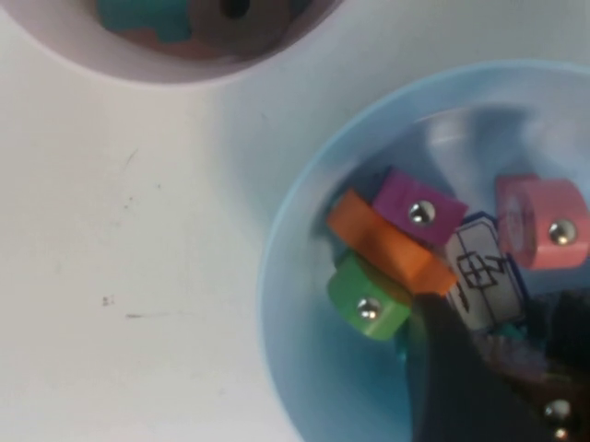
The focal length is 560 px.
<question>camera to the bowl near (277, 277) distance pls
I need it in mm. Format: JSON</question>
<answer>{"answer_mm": 153}</answer>
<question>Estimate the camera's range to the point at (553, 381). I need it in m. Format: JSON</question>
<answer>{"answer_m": 0.116}</answer>
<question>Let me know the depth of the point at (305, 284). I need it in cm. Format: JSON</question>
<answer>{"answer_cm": 17.1}</answer>
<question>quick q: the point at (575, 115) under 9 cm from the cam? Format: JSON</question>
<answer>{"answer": false}</answer>
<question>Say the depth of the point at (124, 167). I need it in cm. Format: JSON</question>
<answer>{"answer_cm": 19.5}</answer>
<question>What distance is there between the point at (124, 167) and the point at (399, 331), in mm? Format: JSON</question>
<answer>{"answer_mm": 108}</answer>
